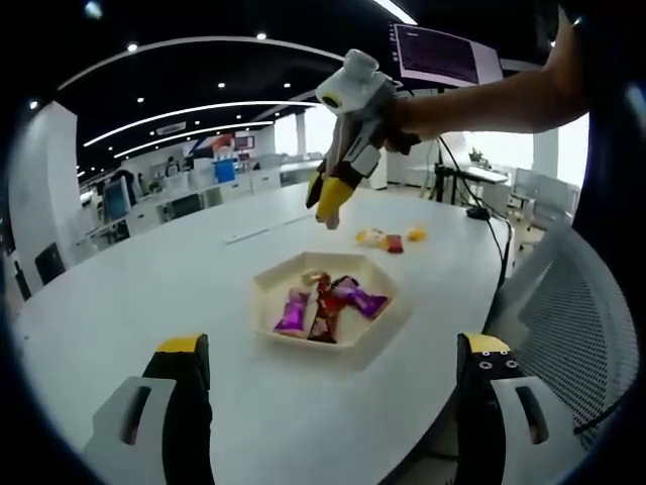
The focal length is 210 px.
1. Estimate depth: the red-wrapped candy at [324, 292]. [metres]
0.298 m
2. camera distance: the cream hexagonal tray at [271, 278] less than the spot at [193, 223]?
Yes
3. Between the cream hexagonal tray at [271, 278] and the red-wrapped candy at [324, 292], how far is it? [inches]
3.9 in
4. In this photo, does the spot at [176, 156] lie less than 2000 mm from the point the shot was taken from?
No
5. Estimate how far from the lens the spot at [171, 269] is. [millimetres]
420 mm
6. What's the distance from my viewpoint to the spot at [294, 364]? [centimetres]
21.3 cm
